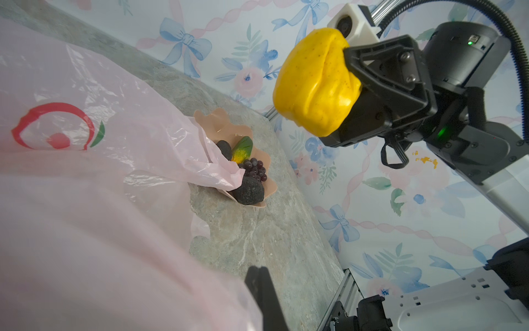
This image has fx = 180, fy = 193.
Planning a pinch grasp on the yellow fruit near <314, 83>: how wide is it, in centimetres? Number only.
6
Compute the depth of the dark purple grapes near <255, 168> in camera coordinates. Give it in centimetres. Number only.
44
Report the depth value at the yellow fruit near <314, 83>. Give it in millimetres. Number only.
140
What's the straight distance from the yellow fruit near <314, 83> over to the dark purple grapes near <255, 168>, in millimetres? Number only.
310
